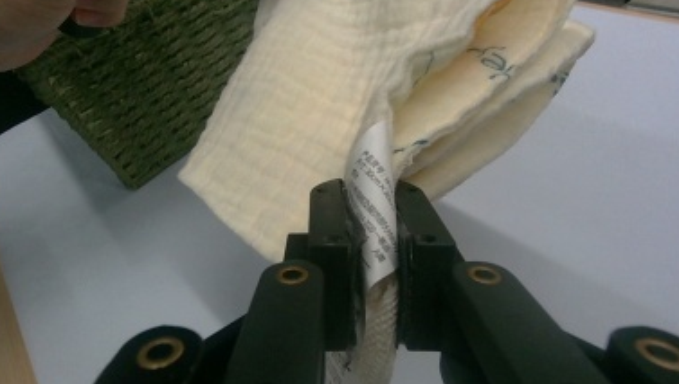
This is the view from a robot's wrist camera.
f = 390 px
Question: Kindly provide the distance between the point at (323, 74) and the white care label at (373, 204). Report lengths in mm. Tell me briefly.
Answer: Around 85mm, point to point.

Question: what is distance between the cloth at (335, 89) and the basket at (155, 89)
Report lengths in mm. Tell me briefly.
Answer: Best guess: 198mm.

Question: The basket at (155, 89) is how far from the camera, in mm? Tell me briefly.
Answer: 288mm or so.

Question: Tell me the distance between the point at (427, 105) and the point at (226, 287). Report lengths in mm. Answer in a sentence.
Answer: I'd say 185mm.

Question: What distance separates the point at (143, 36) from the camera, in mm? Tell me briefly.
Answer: 264mm or so.

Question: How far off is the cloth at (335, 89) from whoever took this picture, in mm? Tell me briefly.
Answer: Estimated at 149mm.

